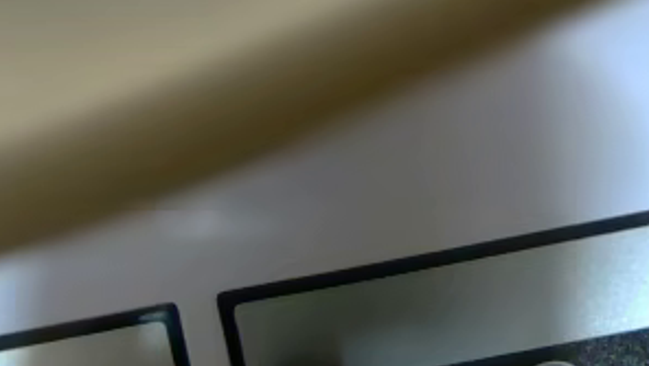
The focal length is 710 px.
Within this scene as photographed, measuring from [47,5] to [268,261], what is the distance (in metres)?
0.052

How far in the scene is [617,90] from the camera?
0.101 metres

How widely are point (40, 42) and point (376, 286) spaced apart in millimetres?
62

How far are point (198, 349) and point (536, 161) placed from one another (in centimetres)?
5.5

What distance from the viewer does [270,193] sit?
102 millimetres

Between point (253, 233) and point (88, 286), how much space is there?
2.5cm

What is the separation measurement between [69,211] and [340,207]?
40 mm

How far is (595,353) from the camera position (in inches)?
3.96

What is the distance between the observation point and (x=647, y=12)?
0.333ft

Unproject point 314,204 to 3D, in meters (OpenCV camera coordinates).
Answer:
(-0.002, 0.003, 0.102)

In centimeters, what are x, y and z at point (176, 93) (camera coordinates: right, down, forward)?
(-2.2, -1.3, 10.7)

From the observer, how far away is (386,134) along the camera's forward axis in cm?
10.2

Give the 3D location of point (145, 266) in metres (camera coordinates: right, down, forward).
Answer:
(-0.026, 0.012, 0.102)

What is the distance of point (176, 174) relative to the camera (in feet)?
0.340

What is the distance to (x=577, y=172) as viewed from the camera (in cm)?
10.1

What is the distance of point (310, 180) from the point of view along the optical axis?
0.102 metres

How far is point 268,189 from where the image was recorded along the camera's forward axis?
102 mm
